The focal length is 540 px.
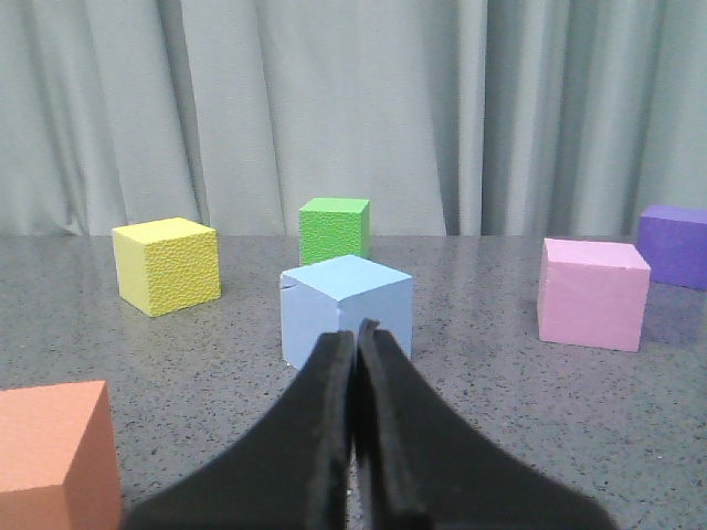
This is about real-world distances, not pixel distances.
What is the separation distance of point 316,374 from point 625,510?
0.653 ft

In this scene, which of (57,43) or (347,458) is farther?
(57,43)

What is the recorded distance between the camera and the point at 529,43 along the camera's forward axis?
23.76 inches

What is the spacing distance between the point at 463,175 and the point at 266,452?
1.978 feet

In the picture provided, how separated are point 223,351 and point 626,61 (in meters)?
0.532

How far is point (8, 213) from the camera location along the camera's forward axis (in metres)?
0.659

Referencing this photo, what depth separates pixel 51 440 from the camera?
0.582 feet

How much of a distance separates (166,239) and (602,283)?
31.4 cm

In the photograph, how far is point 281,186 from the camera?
0.653 metres

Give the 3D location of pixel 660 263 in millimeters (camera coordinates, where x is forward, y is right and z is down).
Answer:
(494, 276, 21)

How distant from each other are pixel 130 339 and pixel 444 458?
0.360 m

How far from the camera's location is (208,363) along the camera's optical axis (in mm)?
349

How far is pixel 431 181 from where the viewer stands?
2.123ft

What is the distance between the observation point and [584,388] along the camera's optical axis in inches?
12.68

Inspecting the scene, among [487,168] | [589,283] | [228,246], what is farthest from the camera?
[487,168]

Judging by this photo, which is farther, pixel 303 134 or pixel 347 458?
pixel 303 134

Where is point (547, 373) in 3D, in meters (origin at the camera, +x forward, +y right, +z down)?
(0.339, 0.120, 0.083)

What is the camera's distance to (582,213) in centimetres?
66.3

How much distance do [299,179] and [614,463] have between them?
470mm

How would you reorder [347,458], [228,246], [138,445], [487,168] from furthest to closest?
[487,168]
[228,246]
[138,445]
[347,458]

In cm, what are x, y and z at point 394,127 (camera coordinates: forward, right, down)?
(62.7, 4.7, -13.1)

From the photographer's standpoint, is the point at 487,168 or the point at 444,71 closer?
the point at 444,71

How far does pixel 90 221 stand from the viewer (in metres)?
0.657
